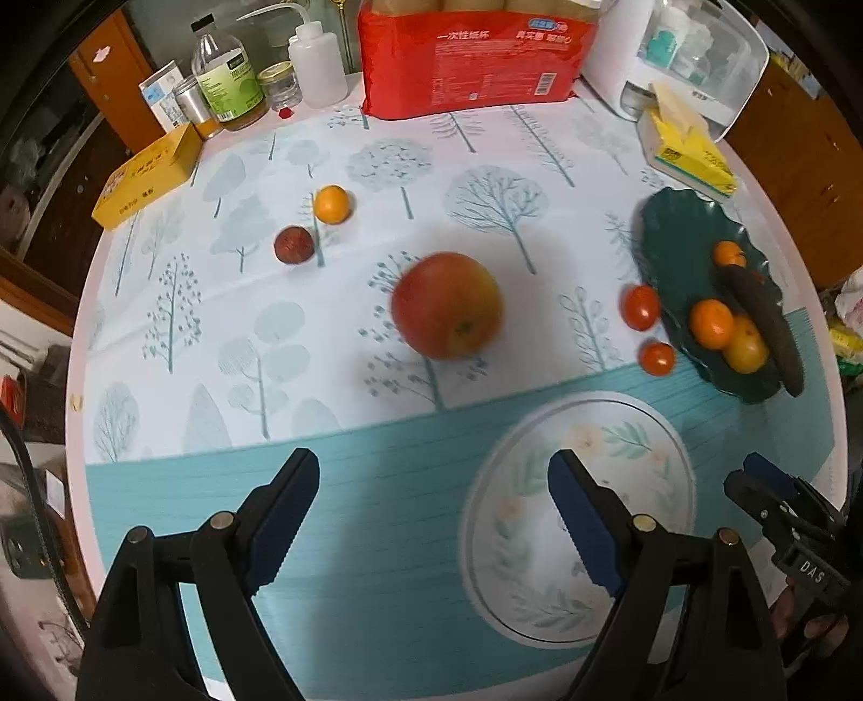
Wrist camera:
1. Suppose the red-yellow apple leans over sideways onto the dark red fruit at (294, 244). Which side of the red-yellow apple should be propped, right or left, camera's view?
left
2. Starting from the middle of the photo, should the arm slide left or right to avoid the dark green plate at (669, 227)?
left
3. On a slide of this picture viewed from its printed side, which way from the red-yellow apple is the dark red fruit at (294, 244), right or left?
left
